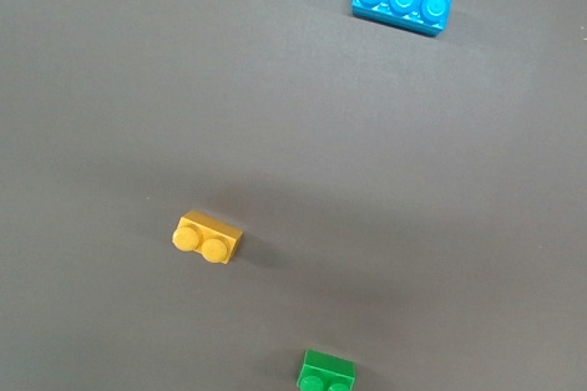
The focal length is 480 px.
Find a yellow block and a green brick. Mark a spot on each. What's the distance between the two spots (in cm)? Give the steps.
Yellow block: pixel (203, 234), depth ≈ 51.5 cm
Green brick: pixel (325, 374), depth ≈ 56.1 cm
Gap across the image ≈ 20.6 cm
Depth gap = 56.1 − 51.5 = 4.6 cm
Total distance = √(gap across the image² + depth gap²) = √(20.6² + 4.6²) = 21.1 cm
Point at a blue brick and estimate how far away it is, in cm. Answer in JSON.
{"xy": [383, 0], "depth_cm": 47.0}
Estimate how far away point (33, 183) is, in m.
0.529
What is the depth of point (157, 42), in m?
0.501
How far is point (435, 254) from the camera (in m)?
0.574
